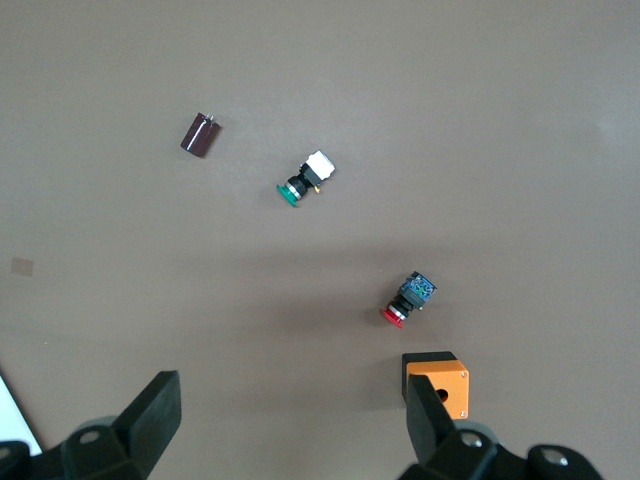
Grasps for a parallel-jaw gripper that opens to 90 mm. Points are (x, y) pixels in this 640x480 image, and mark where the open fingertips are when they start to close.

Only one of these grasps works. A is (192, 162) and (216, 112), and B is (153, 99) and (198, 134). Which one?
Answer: A

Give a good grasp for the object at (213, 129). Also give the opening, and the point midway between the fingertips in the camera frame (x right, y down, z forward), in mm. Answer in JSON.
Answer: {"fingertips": [[186, 126], [218, 145]], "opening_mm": 49, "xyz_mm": [-162, -142, 520]}

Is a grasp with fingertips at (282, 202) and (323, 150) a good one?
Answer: Yes

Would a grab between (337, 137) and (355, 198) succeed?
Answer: No

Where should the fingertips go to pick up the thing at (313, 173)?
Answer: [[292, 164], [323, 197]]

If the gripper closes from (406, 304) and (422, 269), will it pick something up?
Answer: No

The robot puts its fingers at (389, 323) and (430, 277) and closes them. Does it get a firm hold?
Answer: Yes

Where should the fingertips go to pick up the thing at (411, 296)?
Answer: [[391, 277], [428, 308]]

